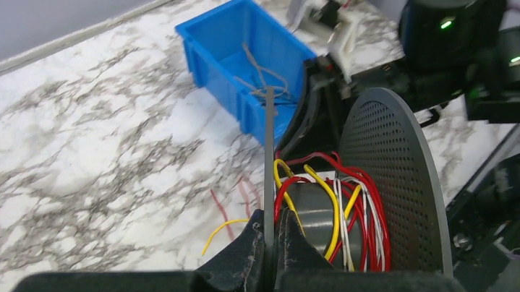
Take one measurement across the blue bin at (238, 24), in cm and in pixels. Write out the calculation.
Actual size: about 16.9 cm
Opposite edges: (215, 97), (278, 24)
Apparent size = sqrt((278 - 215)^2 + (97 - 24)^2) = 96 px
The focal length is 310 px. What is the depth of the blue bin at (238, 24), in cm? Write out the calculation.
Depth = focal length * actual size / apparent size = 310 * 16.9 / 96 = 54.6 cm
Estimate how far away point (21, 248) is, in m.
0.436
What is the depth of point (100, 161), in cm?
50.7
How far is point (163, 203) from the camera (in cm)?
49.3
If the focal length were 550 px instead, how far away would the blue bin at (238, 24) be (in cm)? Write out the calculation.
Depth = focal length * actual size / apparent size = 550 * 16.9 / 96 = 96.8 cm
